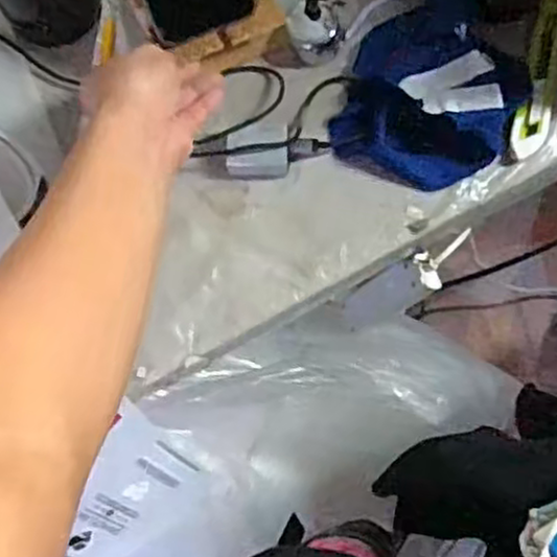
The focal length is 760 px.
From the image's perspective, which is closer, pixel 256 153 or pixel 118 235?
pixel 118 235

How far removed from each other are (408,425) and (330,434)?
0.268 feet

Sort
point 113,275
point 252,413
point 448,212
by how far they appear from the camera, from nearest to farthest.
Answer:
point 113,275, point 448,212, point 252,413

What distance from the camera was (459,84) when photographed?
0.57 metres

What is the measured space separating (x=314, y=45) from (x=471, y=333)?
0.85m

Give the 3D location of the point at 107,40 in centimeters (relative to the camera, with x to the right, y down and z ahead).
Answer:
(-14.2, -20.0, 65.7)

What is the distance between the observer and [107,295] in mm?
388

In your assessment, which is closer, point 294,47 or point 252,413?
point 294,47

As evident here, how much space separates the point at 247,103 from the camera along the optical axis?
657mm

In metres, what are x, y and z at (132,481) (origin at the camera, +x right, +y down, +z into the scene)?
(-0.113, 0.159, 0.615)

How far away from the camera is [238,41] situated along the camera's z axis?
0.60 metres

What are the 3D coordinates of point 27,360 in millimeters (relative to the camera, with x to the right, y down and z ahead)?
(-104, 34, 333)

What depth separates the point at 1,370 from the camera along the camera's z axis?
0.32 m

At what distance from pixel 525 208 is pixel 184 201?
951 mm

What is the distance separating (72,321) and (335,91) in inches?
13.95

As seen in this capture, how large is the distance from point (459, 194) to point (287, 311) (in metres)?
0.17

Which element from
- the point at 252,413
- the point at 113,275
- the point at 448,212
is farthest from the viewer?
the point at 252,413

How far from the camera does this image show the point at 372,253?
601 mm

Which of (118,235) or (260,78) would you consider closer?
(118,235)

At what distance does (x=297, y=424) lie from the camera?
794mm

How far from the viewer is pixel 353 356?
2.457 feet

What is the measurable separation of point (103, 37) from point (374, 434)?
46.3cm

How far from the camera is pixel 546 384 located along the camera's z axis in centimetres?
129.9
